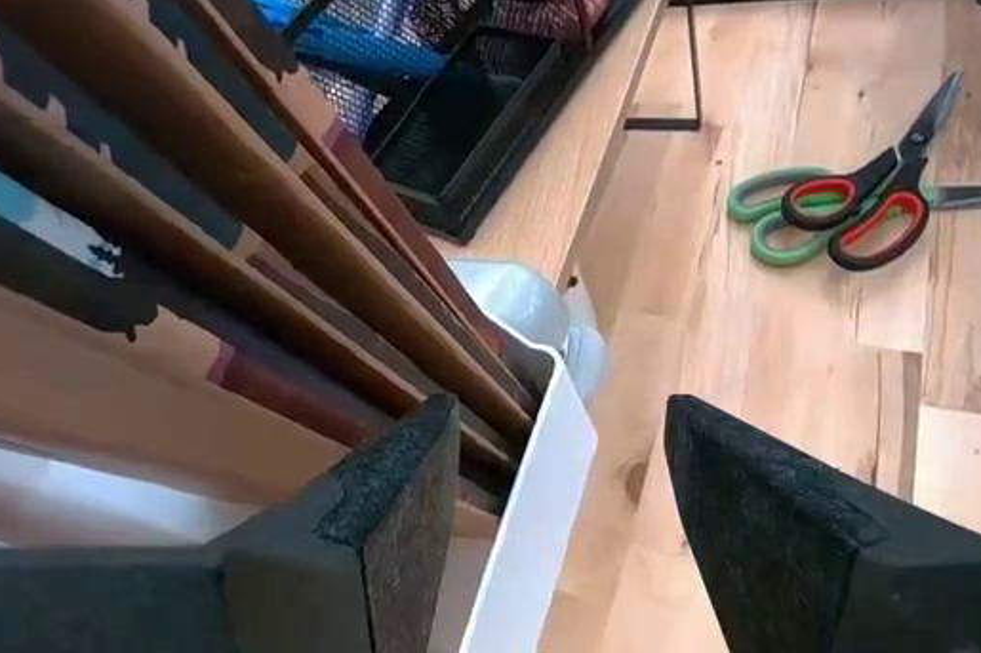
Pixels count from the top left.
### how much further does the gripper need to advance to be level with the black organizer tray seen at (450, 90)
Approximately 0.240 metres.

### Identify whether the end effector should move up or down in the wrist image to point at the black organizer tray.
Shift up, then it points at the black organizer tray.

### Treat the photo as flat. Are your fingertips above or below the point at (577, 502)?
In the photo, the fingertips are above the point at (577, 502).

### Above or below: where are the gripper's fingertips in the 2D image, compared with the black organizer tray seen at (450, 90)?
In the 2D image, the gripper's fingertips are below the black organizer tray seen at (450, 90).

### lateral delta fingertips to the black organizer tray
Looks like 0.043 metres to the left.

